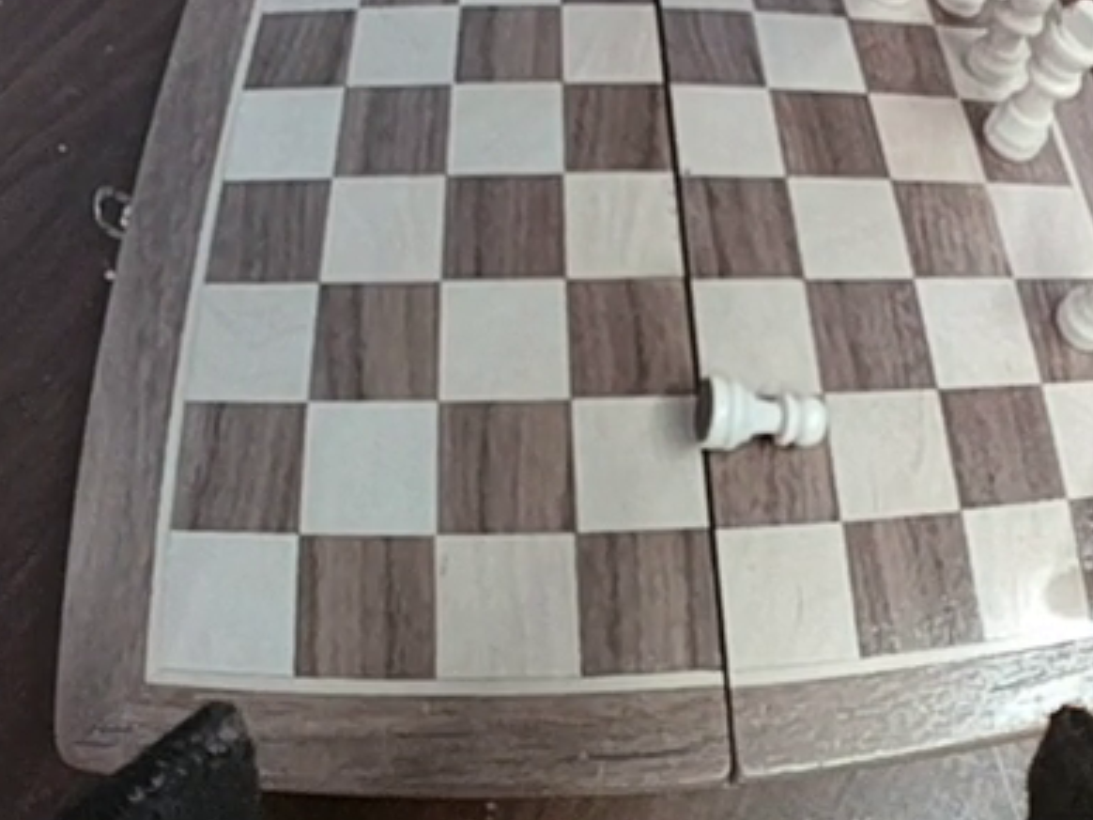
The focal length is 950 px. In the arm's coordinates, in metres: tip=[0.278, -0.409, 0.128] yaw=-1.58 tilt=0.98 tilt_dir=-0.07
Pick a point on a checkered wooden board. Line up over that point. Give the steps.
Checkered wooden board: pixel (576, 147)
Going straight down, the gripper lands at: (606, 791)
Error right in the image ≈ -0.011 m
Error up in the image ≈ 0.154 m
Image right, in the arm's axes = (cos(yaw), sin(yaw)) = (cos(-1.58), sin(-1.58)) = (-0.009, -1.000)
Image up, in the arm's axes = (-sin(yaw), cos(yaw)) = (1.000, -0.009)
Move = error right × image right + error up × image up = -0.011 × (-0.009, -1.000) + 0.154 × (1.000, -0.009) = (0.154, 0.010) m
Goal = tip + move = (0.278, -0.409) + (0.154, 0.010) = (0.432, -0.399) m
Distance to move = √(0.154² + 0.010²) = 0.154 m
Lined up before moving (within 0.02 m)? 0.154 ≥ 0.02, so no
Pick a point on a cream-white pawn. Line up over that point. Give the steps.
Cream-white pawn: pixel (733, 415)
Going straight down, the gripper lands at: (606, 791)
Error right in the image ≈ 0.024 m
Error up in the image ≈ 0.076 m
Image right, in the arm's axes = (cos(yaw), sin(yaw)) = (cos(-1.58), sin(-1.58)) = (-0.009, -1.000)
Image up, in the arm's axes = (-sin(yaw), cos(yaw)) = (1.000, -0.009)
Move = error right × image right + error up × image up = 0.024 × (-0.009, -1.000) + 0.076 × (1.000, -0.009) = (0.076, -0.025) m
Goal = tip + move = (0.278, -0.409) + (0.076, -0.025) = (0.354, -0.434) m
Distance to move = √(0.076² + (-0.025)²) = 0.080 m
Lined up before moving (within 0.02 m)? 0.080 ≥ 0.02, so no
